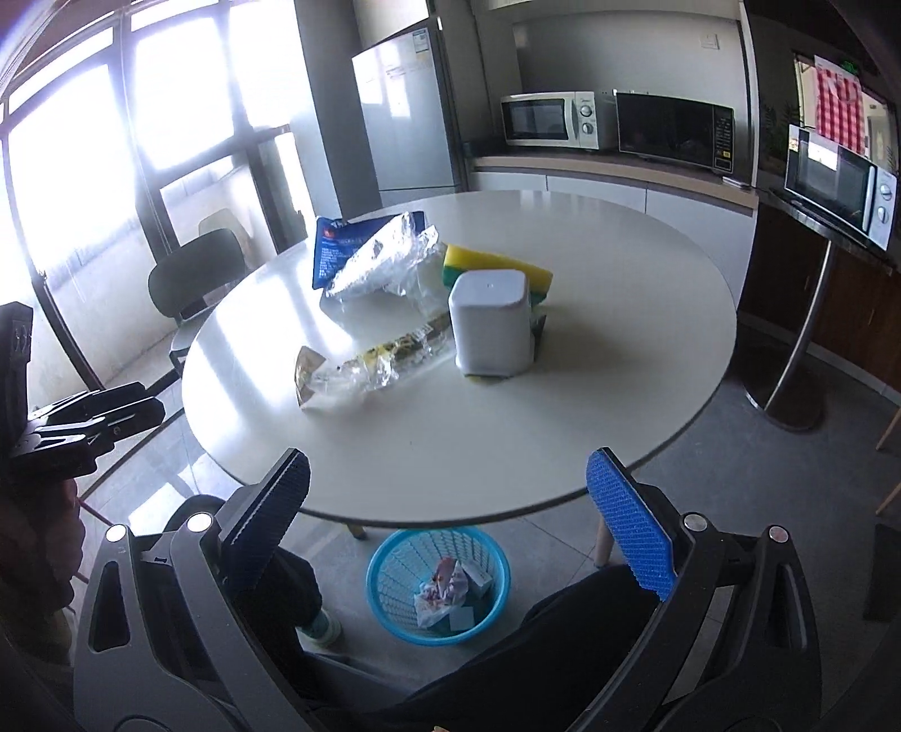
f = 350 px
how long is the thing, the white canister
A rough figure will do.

~0.08 meters.

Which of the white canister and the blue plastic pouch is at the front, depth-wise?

The white canister.

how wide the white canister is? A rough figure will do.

~0.05 meters.

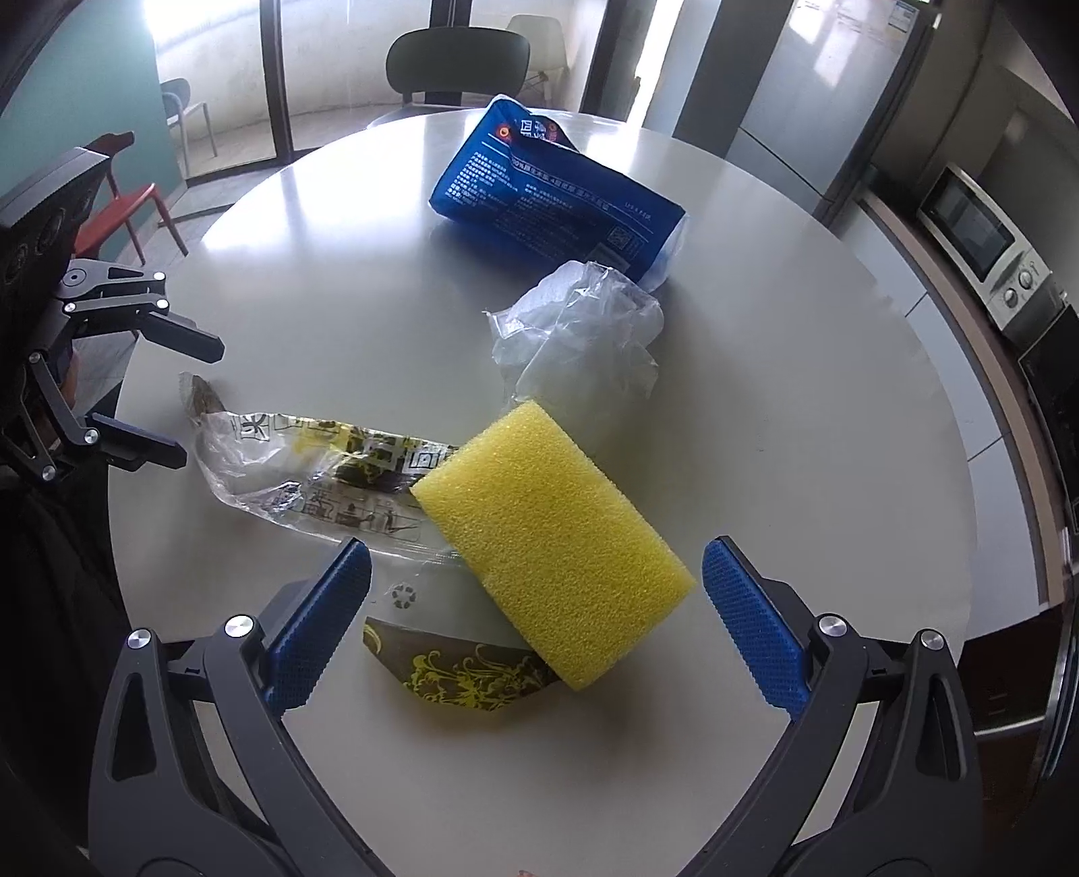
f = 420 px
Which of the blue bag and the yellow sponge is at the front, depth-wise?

The yellow sponge.

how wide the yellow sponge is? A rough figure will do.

~0.06 meters.

